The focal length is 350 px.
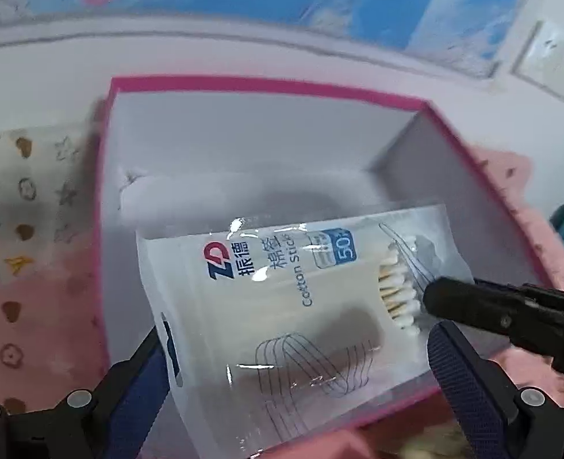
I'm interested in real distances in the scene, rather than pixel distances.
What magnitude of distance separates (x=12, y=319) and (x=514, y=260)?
0.391m

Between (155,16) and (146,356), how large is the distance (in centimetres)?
24.1

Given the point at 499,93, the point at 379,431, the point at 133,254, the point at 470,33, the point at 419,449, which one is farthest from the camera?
the point at 499,93

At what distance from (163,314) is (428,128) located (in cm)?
31.2

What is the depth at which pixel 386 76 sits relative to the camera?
32.6 cm

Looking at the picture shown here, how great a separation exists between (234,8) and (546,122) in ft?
1.692

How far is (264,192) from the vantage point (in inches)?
12.93

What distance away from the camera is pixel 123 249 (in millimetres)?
250

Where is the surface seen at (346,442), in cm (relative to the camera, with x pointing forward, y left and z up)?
(20.9, -4.2, -14.6)

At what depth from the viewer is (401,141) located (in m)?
0.356

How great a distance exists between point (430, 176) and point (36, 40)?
14.80 inches

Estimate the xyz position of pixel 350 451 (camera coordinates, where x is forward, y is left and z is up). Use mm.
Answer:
(205, -44, -152)

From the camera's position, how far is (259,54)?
0.274 metres

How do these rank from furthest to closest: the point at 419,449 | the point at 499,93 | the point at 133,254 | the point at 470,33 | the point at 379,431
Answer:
the point at 499,93 → the point at 470,33 → the point at 133,254 → the point at 379,431 → the point at 419,449

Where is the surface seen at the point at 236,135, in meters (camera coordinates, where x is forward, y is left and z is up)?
(0.293, 0.040, 0.079)

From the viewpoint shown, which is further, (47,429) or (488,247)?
(488,247)

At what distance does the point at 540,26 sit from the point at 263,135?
14.47 inches

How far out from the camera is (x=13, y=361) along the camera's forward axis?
0.179 meters

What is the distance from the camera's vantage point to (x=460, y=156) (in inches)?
11.43

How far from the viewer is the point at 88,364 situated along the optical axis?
0.199 m

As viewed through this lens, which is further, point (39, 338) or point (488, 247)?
point (488, 247)

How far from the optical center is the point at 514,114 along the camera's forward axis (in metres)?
0.415
